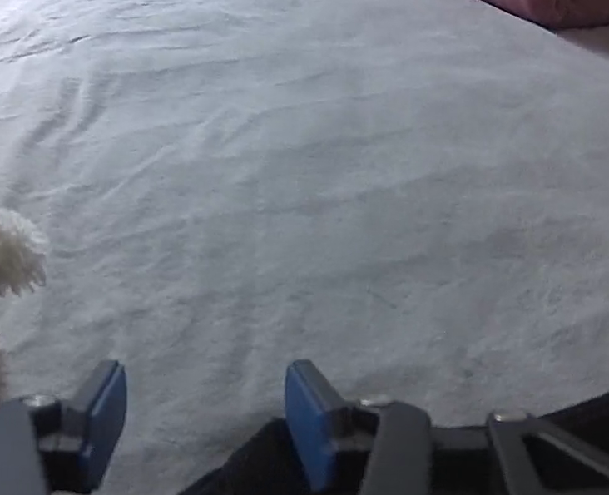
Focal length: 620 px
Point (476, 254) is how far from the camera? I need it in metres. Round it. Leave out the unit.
0.27
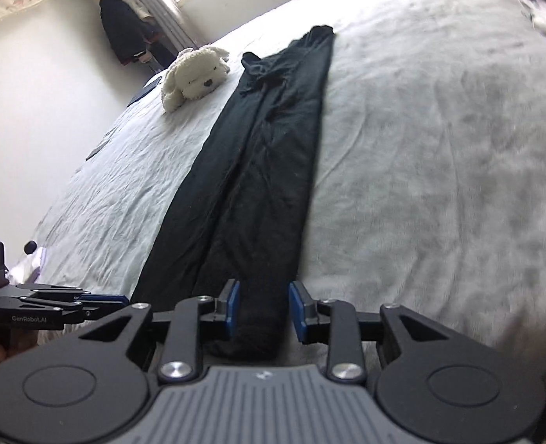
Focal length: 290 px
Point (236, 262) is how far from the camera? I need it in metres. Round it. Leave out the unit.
0.22
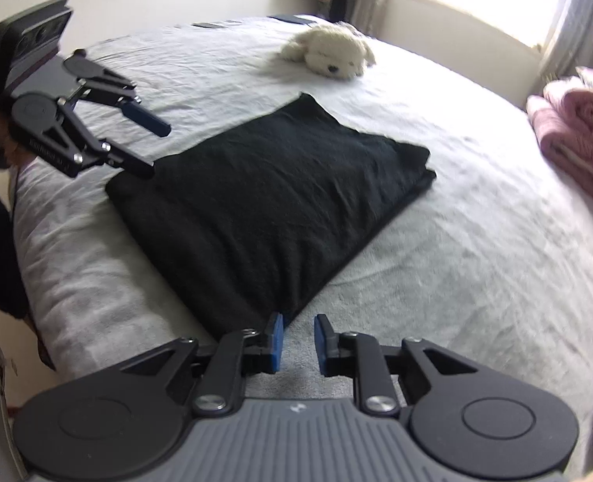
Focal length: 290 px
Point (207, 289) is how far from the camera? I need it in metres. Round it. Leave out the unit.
0.17
